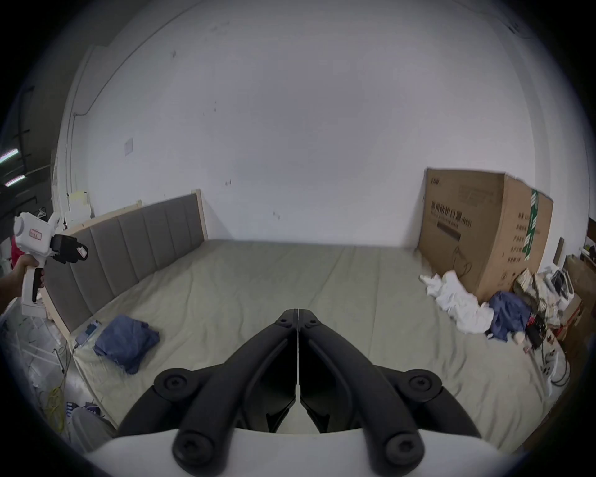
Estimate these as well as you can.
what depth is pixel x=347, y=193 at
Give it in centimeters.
98.0 centimeters

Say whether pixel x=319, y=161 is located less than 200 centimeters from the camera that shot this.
yep

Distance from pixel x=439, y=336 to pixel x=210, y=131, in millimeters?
1600 millimeters

